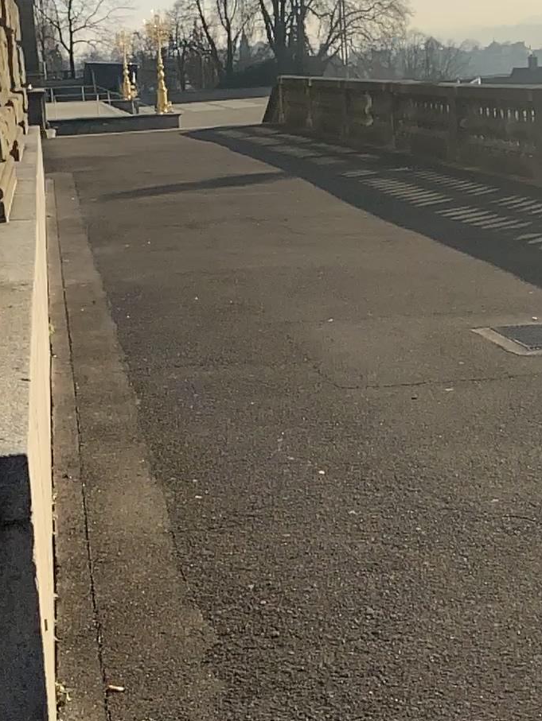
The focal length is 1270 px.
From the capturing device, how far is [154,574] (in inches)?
148

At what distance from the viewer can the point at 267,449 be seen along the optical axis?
181 inches

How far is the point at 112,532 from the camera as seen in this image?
4084 millimetres

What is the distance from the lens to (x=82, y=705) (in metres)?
3.20

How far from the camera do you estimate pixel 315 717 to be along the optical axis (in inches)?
117

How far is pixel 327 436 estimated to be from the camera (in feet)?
15.4

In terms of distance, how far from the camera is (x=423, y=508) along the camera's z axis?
4.08 m
